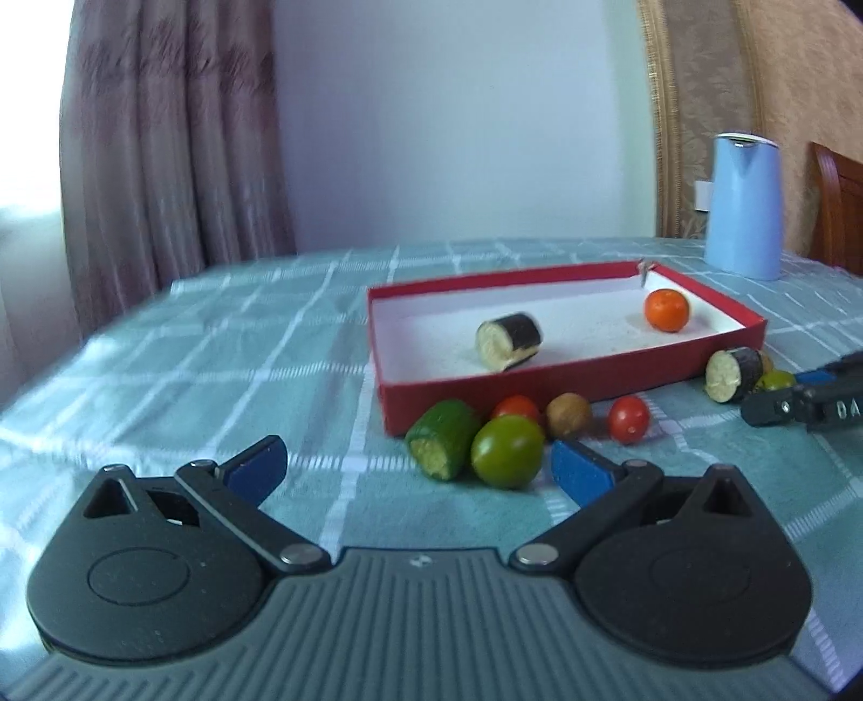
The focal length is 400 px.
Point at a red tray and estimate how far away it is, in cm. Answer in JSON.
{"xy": [420, 320], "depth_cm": 37.4}
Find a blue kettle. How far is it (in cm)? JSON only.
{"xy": [744, 220], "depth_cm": 45.8}
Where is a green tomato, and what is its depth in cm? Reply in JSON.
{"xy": [507, 446], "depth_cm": 16.4}
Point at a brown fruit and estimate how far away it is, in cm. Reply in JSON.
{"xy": [567, 412], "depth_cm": 19.8}
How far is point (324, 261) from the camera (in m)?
0.65
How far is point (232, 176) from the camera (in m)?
1.12
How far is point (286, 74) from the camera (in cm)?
114.0
